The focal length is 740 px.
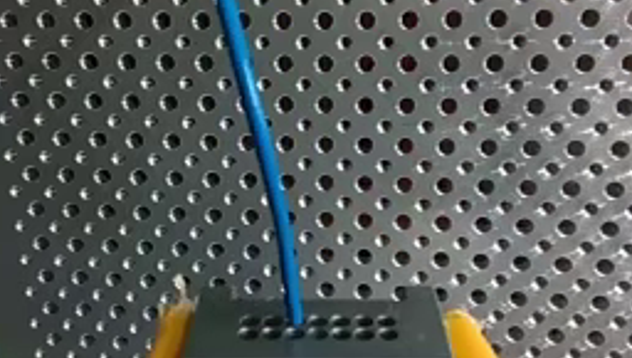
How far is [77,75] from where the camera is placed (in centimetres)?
38.4

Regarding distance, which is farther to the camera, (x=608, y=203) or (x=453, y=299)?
(x=453, y=299)

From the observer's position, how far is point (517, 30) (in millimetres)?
350

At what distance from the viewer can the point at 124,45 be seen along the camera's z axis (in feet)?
1.234

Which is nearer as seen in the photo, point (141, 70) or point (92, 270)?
point (141, 70)

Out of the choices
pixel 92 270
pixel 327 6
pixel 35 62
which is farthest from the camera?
pixel 92 270

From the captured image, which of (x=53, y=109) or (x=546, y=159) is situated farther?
(x=53, y=109)

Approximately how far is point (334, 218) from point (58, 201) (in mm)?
152

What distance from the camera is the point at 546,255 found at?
1.237 ft

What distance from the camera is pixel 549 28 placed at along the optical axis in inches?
13.66

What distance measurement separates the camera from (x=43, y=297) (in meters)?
0.424

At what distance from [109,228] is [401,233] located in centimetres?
15.9

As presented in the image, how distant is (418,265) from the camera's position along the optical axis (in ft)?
1.274

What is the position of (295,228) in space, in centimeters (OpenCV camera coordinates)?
(-1.1, 2.6, 39.0)

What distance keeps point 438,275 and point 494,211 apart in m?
0.045

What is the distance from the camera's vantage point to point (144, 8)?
0.370 m

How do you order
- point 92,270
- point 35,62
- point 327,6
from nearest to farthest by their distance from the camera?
point 327,6 → point 35,62 → point 92,270

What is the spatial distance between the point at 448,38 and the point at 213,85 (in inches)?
4.59

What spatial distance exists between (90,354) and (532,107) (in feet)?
0.925

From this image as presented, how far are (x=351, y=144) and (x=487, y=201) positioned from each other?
0.074m

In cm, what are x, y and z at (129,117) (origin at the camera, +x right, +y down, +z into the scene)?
(-9.7, -3.2, 38.6)

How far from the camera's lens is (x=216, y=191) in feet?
1.285

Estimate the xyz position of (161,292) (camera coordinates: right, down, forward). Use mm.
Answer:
(-87, 64, 413)
